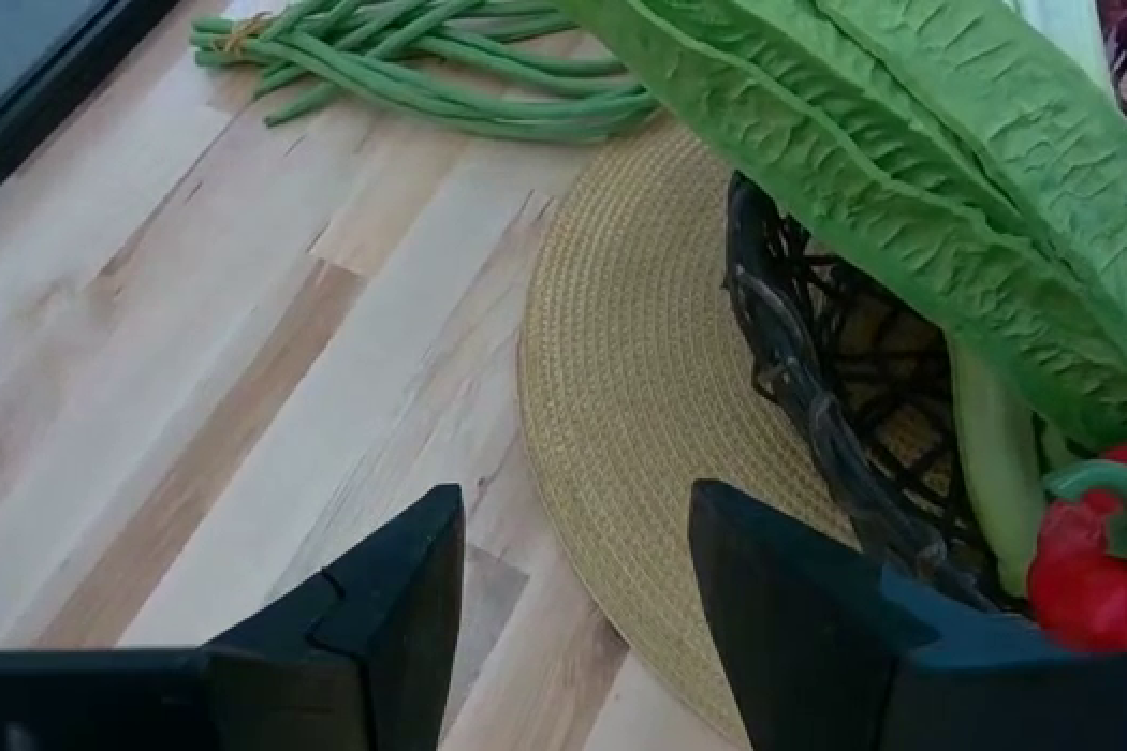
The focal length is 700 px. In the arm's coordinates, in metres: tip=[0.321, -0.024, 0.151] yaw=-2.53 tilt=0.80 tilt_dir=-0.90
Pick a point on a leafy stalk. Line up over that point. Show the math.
Leafy stalk: at (891, 149)
Spot straight below the gripper: (572, 639)
Error right in the image ≈ 0.082 m
Error up in the image ≈ 0.095 m
Image right, in the arm's axes = (cos(yaw), sin(yaw)) = (cos(-2.53), sin(-2.53)) = (-0.819, -0.574)
Image up, in the arm's axes = (-sin(yaw), cos(yaw)) = (0.574, -0.819)
Move = error right × image right + error up × image up = 0.082 × (-0.819, -0.574) + 0.095 × (0.574, -0.819) = (-0.013, -0.125) m
New position = tip + move = (0.321, -0.024) + (-0.013, -0.125) = (0.308, -0.149) m
Length of the move = √((-0.013)² + (-0.125)²) = 0.126 m
Lined up before the move (within 0.02 m)? 0.126 ≥ 0.02, so no
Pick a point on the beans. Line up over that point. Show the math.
Beans: at (428, 93)
Spot straight below the gripper: (572, 639)
Error right in the image ≈ -0.063 m
Error up in the image ≈ 0.267 m
Image right, in the arm's axes = (cos(yaw), sin(yaw)) = (cos(-2.53), sin(-2.53)) = (-0.819, -0.574)
Image up, in the arm's axes = (-sin(yaw), cos(yaw)) = (0.574, -0.819)
Move = error right × image right + error up × image up = -0.063 × (-0.819, -0.574) + 0.267 × (0.574, -0.819) = (0.205, -0.183) m
New position = tip + move = (0.321, -0.024) + (0.205, -0.183) = (0.526, -0.207) m
Length of the move = √(0.205² + (-0.183)²) = 0.275 m
Lined up before the move (within 0.02 m)? 0.275 ≥ 0.02, so no
